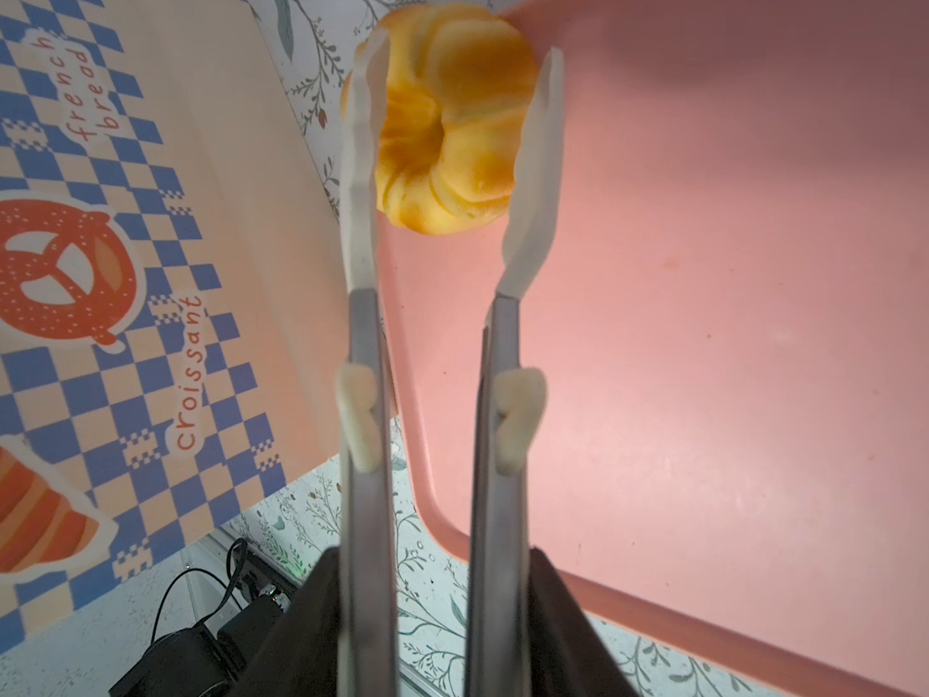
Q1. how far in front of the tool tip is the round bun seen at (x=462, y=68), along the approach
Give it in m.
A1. 0.113

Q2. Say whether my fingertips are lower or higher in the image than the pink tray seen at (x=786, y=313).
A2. lower

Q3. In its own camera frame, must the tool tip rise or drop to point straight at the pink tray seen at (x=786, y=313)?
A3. up

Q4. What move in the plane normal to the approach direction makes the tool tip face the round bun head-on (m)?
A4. 0.012 to the right; 0.096 up

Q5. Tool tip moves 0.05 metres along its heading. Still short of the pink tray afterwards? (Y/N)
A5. Y

